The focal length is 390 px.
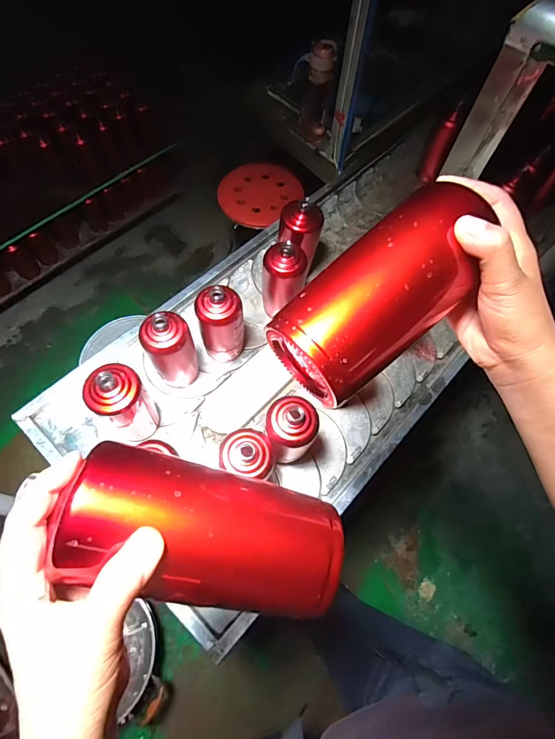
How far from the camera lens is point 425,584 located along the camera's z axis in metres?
1.27

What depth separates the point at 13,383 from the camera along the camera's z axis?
5.031 ft

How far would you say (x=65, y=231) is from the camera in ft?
5.44

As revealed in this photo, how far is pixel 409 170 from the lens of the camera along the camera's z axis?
110.4cm

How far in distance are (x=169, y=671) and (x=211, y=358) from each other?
101.5cm

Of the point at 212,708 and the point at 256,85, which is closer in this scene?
the point at 212,708

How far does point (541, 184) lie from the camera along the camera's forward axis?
97.6 cm

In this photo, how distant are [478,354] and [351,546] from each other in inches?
46.33

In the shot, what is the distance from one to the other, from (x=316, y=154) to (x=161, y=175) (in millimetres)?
995

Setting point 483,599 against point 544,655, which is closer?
point 544,655

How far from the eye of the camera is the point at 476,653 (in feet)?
3.92

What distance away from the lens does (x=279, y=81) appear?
66.86 inches

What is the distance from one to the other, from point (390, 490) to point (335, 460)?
2.428 ft

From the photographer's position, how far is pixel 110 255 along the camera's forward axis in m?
1.84

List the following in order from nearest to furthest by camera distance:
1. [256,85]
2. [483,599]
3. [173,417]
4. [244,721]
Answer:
[173,417], [244,721], [483,599], [256,85]

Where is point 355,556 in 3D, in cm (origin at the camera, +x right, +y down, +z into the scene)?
(26.1, 62.4, 130.2)

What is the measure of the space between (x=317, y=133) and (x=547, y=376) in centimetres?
107.9

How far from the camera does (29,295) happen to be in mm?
1641

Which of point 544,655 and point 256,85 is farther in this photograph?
point 256,85

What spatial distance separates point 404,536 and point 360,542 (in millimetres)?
154

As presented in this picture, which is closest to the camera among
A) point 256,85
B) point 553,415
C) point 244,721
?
point 553,415

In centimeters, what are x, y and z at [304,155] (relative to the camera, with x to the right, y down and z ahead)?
(8.3, -64.7, 118.4)

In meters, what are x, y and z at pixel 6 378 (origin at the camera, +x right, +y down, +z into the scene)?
(-1.057, 0.035, 1.527)
